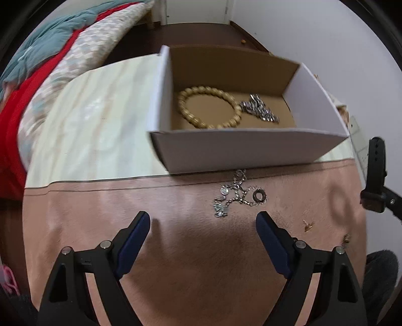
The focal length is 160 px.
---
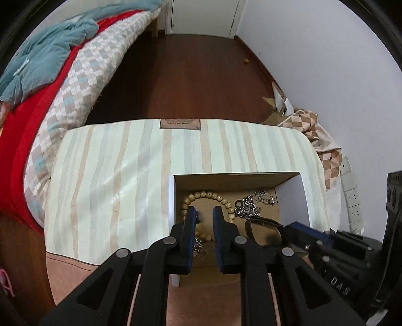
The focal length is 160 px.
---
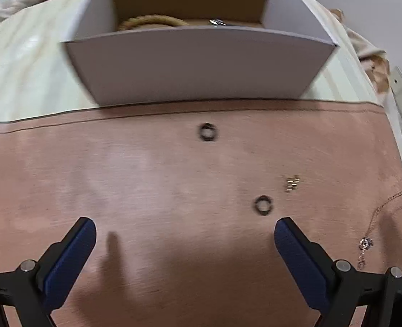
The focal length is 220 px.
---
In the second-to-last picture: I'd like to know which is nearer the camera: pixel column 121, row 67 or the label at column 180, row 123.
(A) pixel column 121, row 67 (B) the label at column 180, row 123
B
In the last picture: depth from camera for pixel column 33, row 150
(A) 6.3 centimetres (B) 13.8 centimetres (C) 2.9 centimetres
B
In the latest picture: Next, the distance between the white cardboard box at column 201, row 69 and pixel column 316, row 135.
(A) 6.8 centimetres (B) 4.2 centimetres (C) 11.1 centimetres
C
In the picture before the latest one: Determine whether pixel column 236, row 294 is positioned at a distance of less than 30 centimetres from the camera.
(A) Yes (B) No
A
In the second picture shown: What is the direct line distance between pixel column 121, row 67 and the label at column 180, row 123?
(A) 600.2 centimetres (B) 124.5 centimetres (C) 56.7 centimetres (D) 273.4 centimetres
B
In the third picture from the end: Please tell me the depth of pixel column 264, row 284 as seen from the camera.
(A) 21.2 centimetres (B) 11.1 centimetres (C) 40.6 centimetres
B
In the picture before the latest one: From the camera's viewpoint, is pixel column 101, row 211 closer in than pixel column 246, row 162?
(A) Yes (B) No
A
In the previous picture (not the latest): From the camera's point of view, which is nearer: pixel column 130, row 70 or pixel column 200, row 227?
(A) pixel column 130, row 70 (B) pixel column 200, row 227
B
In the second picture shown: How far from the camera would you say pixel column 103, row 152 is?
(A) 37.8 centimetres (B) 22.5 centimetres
B
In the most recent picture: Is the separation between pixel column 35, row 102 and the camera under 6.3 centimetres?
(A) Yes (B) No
B
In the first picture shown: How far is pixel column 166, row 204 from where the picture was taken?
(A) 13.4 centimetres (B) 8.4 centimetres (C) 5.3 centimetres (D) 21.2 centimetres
A
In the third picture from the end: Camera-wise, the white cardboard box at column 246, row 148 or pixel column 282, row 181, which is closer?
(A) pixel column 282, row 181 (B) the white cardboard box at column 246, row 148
B
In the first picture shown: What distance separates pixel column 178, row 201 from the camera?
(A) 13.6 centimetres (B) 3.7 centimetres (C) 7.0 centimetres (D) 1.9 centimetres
A
